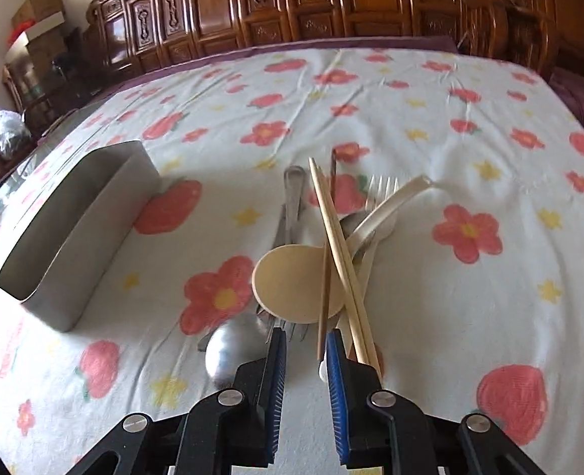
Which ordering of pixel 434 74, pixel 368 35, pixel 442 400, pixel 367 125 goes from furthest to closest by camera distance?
pixel 368 35 > pixel 434 74 > pixel 367 125 > pixel 442 400

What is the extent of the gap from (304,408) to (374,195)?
16.9cm

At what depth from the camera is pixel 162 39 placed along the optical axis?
1267mm

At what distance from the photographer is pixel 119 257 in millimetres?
260

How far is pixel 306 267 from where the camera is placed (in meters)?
0.186

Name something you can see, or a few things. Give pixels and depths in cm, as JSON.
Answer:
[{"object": "metal spoon", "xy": [233, 351], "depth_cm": 16.8}, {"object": "beige spoon", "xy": [293, 283], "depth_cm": 17.7}, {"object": "fork", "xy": [381, 188], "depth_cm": 24.7}, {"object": "strawberry-and-flower cloth", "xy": [483, 135], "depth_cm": 27.7}, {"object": "chopsticks", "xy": [340, 270], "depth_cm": 18.2}]

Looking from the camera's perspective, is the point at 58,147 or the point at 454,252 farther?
the point at 58,147

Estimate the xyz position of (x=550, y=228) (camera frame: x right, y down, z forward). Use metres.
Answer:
(0.206, -0.012, 0.186)

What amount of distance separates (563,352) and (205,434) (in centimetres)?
20.1

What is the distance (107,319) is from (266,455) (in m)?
0.213

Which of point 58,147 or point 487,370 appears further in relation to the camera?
point 58,147

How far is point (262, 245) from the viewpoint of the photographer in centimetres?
23.1

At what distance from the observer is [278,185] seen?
0.275 m

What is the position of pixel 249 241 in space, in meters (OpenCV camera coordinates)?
(-0.033, 0.003, 0.237)

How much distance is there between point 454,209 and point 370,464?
0.678 ft

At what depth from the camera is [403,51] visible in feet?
1.632

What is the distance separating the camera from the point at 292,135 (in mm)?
330

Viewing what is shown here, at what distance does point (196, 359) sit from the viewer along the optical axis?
0.589 ft
